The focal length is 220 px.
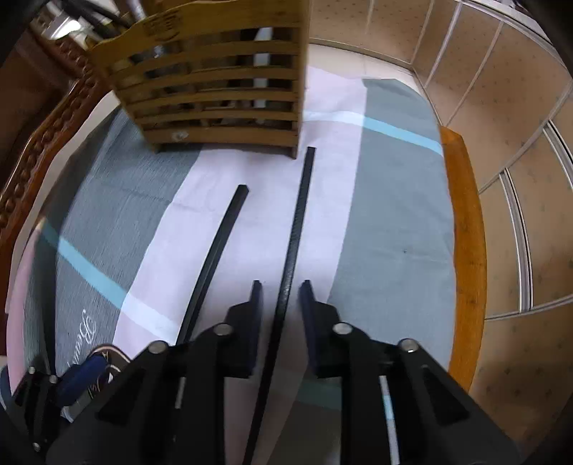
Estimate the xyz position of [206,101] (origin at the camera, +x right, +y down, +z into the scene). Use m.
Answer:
(-0.056, -0.094, 0.130)

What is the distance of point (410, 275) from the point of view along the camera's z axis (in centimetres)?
12.8

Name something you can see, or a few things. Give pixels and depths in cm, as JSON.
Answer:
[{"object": "slatted wooden utensil holder", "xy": [215, 92], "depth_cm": 12.0}, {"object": "towel-covered table", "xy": [462, 221], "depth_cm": 15.1}]

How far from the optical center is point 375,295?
125mm

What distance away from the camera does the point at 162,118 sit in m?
0.142

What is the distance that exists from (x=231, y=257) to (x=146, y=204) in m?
0.092

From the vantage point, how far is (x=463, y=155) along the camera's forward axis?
185 millimetres

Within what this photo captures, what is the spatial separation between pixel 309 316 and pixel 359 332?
0.025 meters

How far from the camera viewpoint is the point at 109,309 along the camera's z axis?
122 mm

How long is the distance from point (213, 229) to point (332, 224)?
0.266 ft

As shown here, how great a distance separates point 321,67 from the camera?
3.245ft

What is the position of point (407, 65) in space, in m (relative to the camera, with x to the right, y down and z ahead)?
(0.884, -1.200, 1.056)

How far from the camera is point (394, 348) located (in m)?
0.070

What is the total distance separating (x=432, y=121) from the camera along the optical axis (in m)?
0.175

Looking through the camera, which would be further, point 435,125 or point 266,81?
point 435,125

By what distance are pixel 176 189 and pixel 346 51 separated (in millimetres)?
1657

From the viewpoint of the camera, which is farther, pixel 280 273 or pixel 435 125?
pixel 435 125

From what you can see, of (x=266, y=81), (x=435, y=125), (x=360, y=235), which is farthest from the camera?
(x=435, y=125)
